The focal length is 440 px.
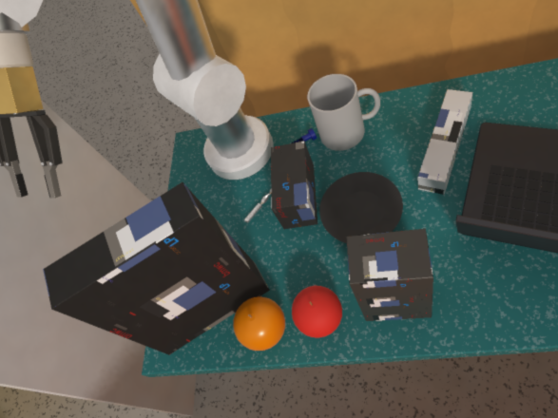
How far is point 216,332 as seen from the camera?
733 mm

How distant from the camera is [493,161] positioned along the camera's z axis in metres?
0.722

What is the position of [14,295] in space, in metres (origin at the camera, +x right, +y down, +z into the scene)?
(-0.460, 0.151, 0.782)

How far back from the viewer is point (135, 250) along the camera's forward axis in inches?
20.18

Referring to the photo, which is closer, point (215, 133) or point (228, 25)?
point (215, 133)

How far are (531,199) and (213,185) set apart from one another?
1.842ft

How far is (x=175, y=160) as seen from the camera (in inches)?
37.11

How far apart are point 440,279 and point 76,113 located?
6.647 ft

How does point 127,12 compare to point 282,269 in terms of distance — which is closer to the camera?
point 282,269

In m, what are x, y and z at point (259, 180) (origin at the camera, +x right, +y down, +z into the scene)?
(-0.037, -0.056, 0.855)

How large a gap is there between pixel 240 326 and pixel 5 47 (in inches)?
18.88

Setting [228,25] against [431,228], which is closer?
[431,228]

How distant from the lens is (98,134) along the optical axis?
2051mm

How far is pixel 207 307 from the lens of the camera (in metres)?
0.680

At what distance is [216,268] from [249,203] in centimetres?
24.5

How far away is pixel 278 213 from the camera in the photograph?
73.5 centimetres

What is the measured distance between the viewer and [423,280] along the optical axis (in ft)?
1.673
